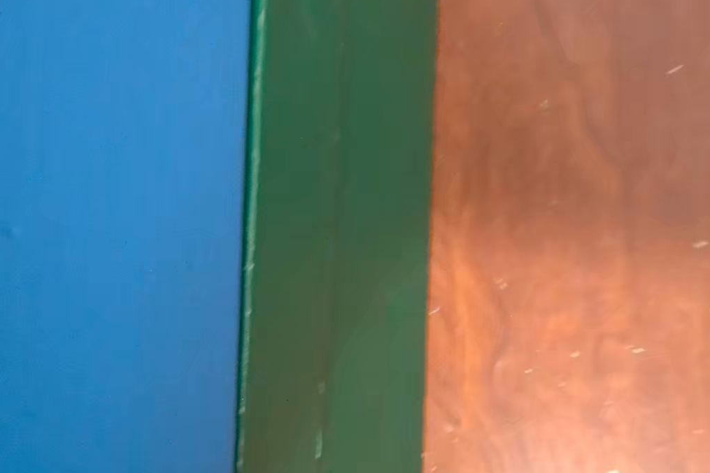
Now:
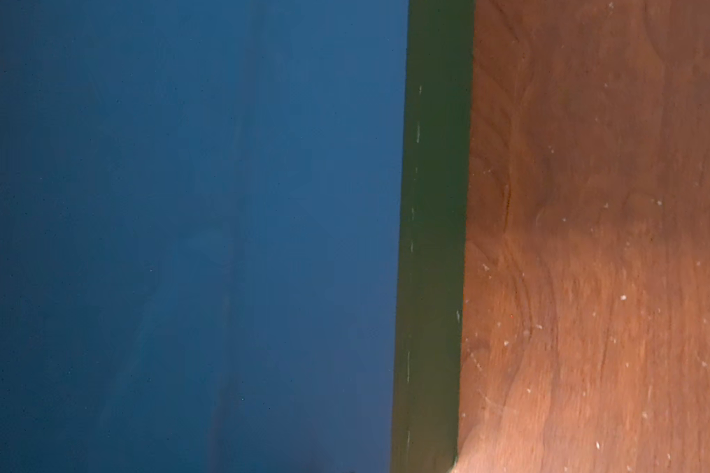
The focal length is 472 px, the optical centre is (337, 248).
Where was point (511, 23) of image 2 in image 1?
[436, 133]
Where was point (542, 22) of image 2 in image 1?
[469, 130]
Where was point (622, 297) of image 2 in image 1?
[609, 470]
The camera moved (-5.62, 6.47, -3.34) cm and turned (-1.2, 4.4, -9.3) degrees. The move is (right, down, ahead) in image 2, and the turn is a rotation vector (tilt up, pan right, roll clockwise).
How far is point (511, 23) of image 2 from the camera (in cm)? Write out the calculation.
Match in image 1: (436, 133)
Lens distortion: small, but non-square pixels can throw off triangulation
Estimated depth ≈ 24.9 cm
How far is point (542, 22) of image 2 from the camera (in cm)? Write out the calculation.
Match in image 1: (469, 130)
Lens distortion: small, but non-square pixels can throw off triangulation
Estimated depth ≈ 24.2 cm
